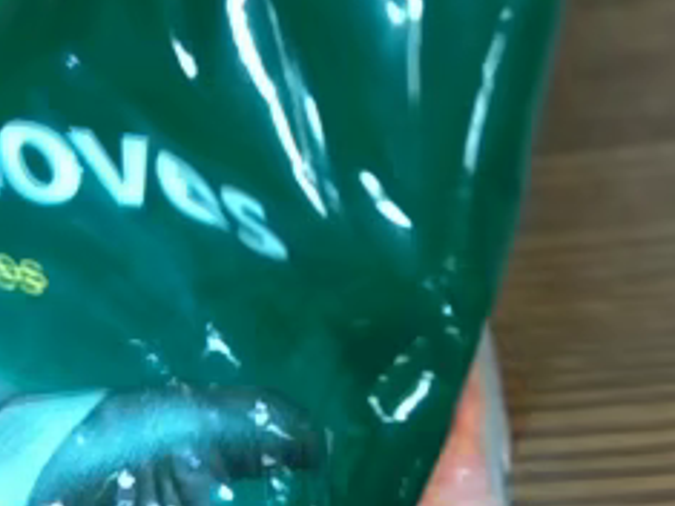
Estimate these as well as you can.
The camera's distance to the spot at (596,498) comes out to 16.8 cm.
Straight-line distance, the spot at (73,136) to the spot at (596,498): 11.0 cm.
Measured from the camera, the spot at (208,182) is 13.4 cm away.
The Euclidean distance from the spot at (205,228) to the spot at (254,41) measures 2.8 cm.
